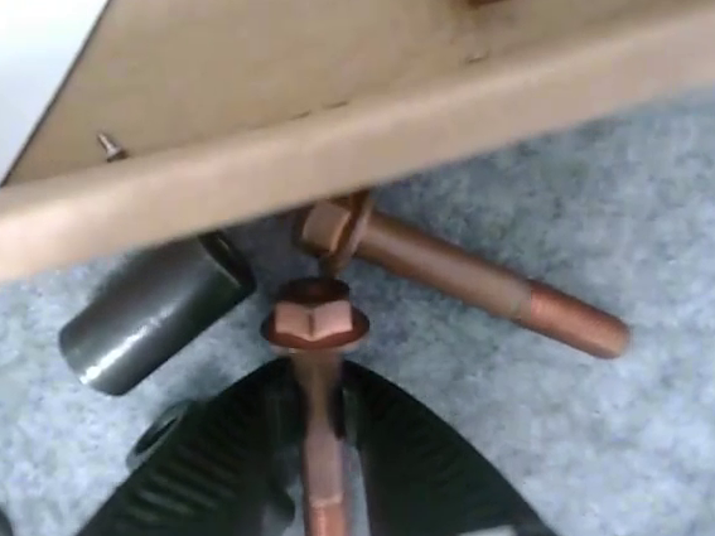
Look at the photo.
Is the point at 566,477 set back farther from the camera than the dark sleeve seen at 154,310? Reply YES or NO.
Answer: YES.
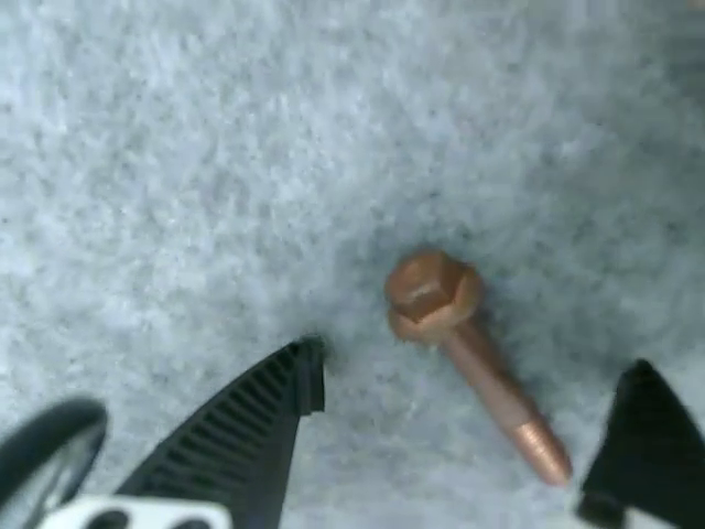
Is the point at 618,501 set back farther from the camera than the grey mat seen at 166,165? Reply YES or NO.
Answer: NO.
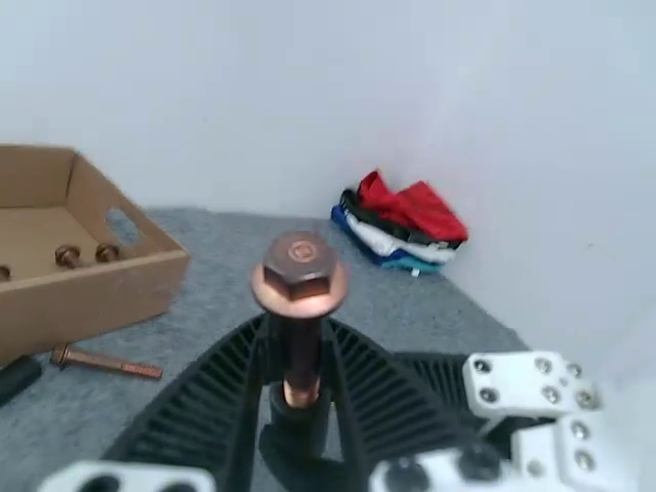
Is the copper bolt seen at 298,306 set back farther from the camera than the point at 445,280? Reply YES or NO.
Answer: NO.
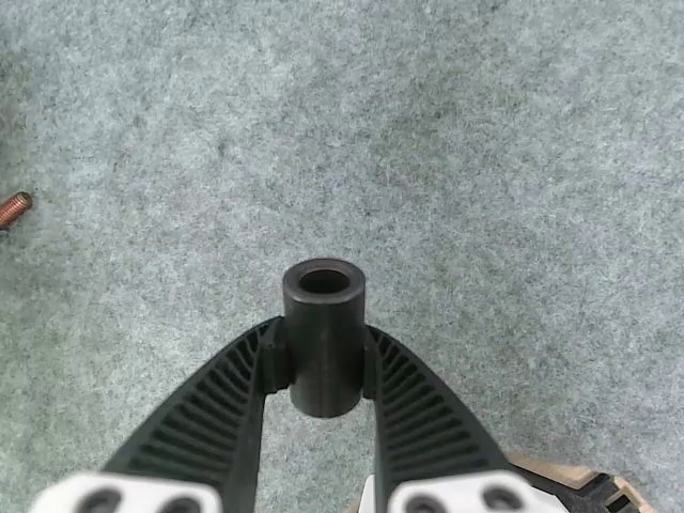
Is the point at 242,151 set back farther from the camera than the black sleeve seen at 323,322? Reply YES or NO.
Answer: YES.
